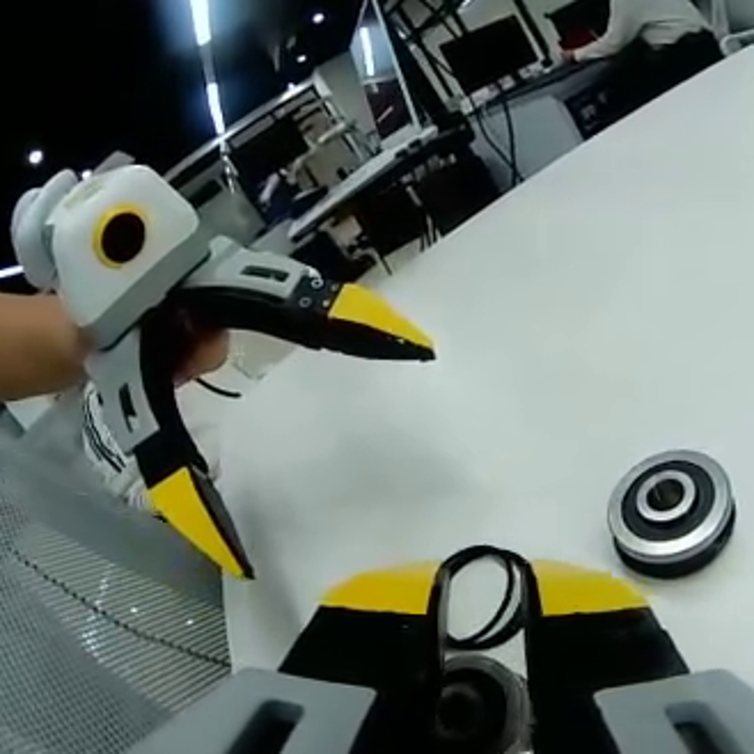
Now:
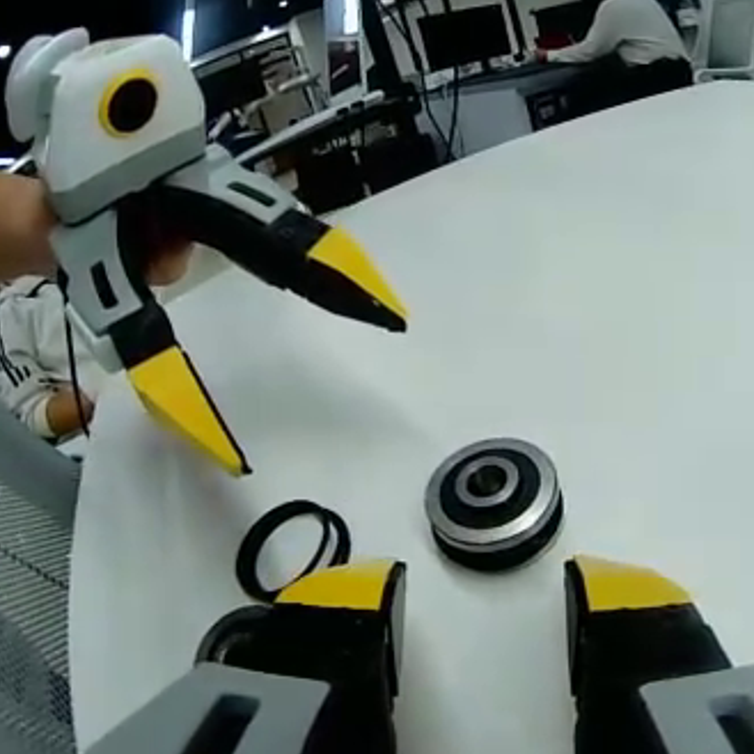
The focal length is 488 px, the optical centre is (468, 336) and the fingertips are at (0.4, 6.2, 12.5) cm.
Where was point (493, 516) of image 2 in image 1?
[675, 528]
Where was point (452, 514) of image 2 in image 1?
[635, 529]
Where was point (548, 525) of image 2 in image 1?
[724, 531]
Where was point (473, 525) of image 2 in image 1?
[656, 538]
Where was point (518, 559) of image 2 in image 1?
[698, 565]
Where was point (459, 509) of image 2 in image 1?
[642, 524]
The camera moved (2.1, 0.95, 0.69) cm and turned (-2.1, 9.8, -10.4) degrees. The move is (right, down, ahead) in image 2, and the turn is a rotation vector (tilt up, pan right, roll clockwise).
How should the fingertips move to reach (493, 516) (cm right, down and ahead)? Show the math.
Same point in image 1: (675, 528)
Lens distortion: too large to triangulate
Estimated depth ~ 13.4 cm
Right of the camera ~ 0.7 cm
Down from the camera ~ 5.2 cm
From the fingertips = (right, down, depth) - fingertips = (0.7, 5.2, 13.4) - (0.4, 6.2, 12.5) = (0.3, -1.0, 0.9) cm
Would closing now pinch that exact spot? maybe
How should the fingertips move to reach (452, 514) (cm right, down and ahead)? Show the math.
Same point in image 1: (635, 529)
Lens distortion: too large to triangulate
Estimated depth ~ 13.8 cm
Right of the camera ~ -0.5 cm
Down from the camera ~ 5.3 cm
From the fingertips = (right, down, depth) - fingertips = (-0.5, 5.3, 13.8) - (0.4, 6.2, 12.5) = (-0.9, -0.9, 1.3) cm
Would closing now pinch that exact spot? maybe
